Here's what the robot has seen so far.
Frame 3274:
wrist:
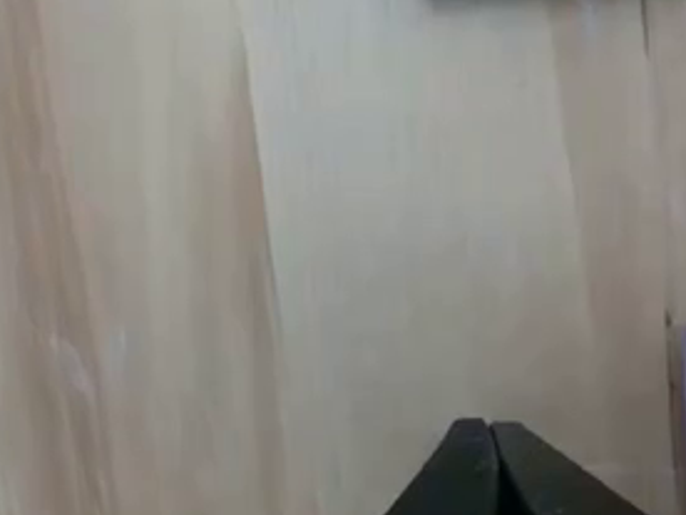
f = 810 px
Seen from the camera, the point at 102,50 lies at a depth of thirteen centimetres.
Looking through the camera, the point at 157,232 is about twelve centimetres away.
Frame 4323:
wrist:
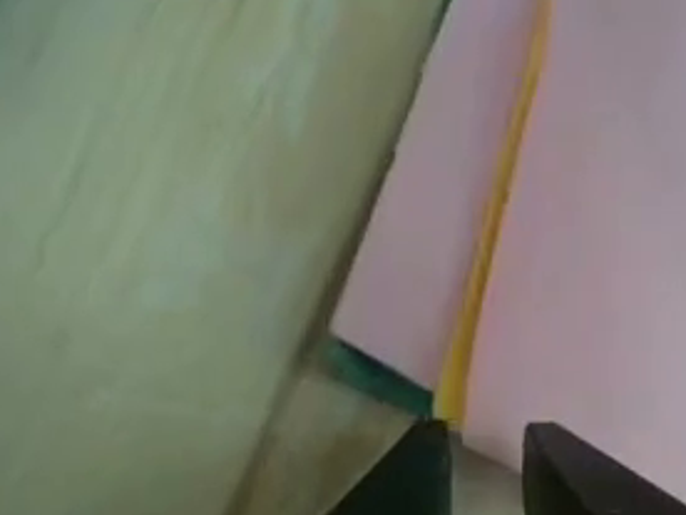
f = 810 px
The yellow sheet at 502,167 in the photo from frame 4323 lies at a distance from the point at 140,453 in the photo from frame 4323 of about seven centimetres.
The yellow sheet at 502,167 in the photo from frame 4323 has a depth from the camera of thirteen centimetres.
